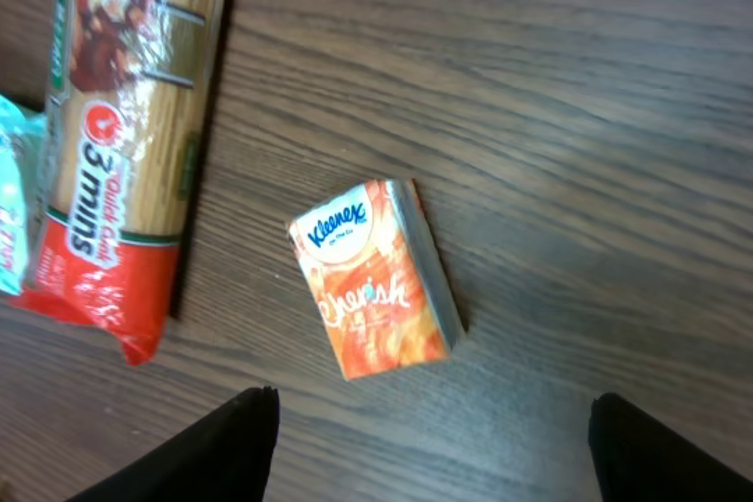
Operator: Turn this picture upside down. Is the mint-green packet at column 17, row 130 then on the left or right of the crinkly orange-and-white plastic packet at column 361, row 237?
1) right
2) left
Robot: 1) right
Operator: Does a push to the left in the image carry the mint-green packet at column 17, row 130 away from or toward the crinkly orange-and-white plastic packet at column 361, row 237?
1) away from
2) toward
Robot: 1) away from
